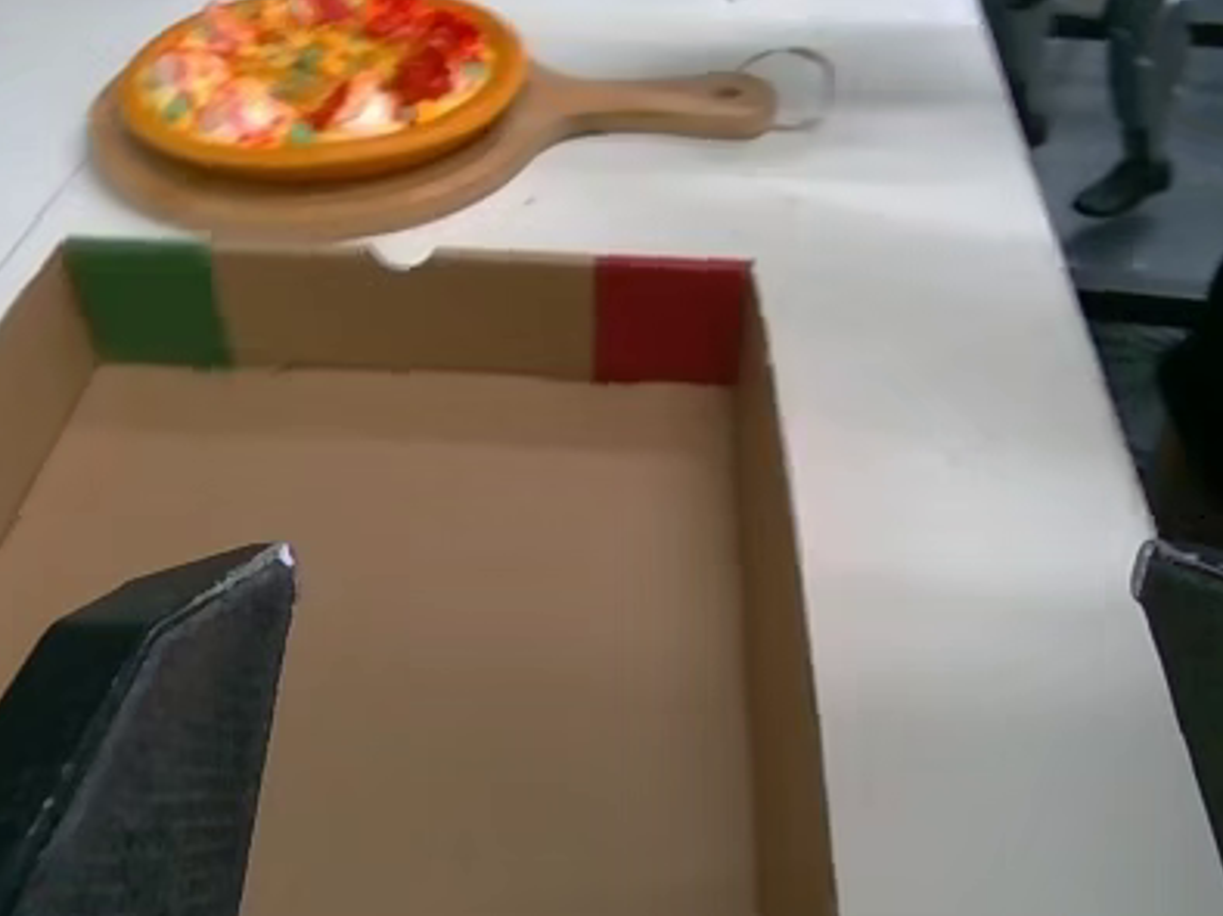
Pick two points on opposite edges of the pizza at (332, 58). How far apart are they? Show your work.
Real span ≈ 14.2 cm
Opposite edges: (136, 70), (489, 49)
Apparent span = √((489 − 136)² + (70 − 49)²) = 354 px
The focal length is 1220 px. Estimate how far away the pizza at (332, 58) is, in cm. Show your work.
Distance from the camera = focal length × real span ÷ apparent span = 1220 × 14.2 ÷ 354 = 48.9 cm
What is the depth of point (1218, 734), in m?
0.09
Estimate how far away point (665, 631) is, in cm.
31.7
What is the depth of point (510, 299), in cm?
36.6
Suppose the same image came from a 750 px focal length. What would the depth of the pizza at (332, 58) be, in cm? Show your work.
Distance from the camera = focal length × real span ÷ apparent span = 750 × 14.2 ÷ 354 = 30.1 cm
